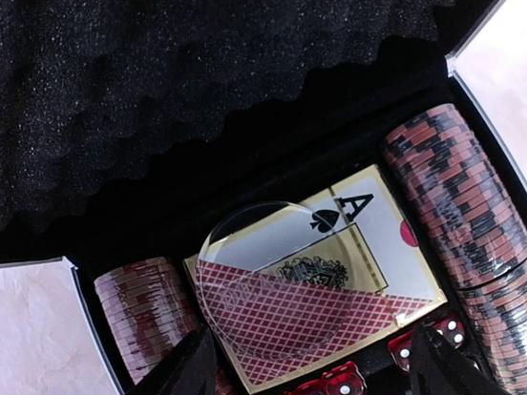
Distance the end effector must still advance to draw even with the red card deck @ (315,317)? Answer in a sentence.
Answer: Measured along the approach axis, the fingertips are short of the red card deck @ (315,317) by 0.024 meters.
How far do I need to slide sideways to line up with the red card deck @ (315,317)? Answer in a sentence.
Answer: I need to move sideways to line up with the red card deck @ (315,317), and the move is 0.002 meters to the right.
